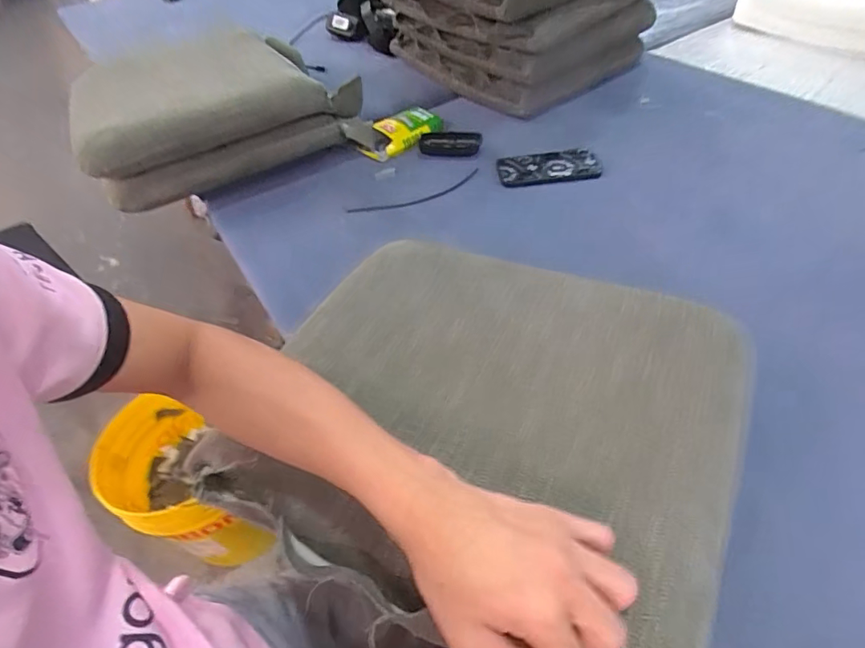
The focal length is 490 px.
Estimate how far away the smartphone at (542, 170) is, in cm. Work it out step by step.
Edges: (497, 175), (601, 162)
Real span across the line of sight ≈ 16.5 cm
Span in the image = √((601 − 497)² + (175 − 162)²) = 105 px
Distance = focal length × real span ÷ span in the image = 490 × 16.5 ÷ 105 = 77.0 cm
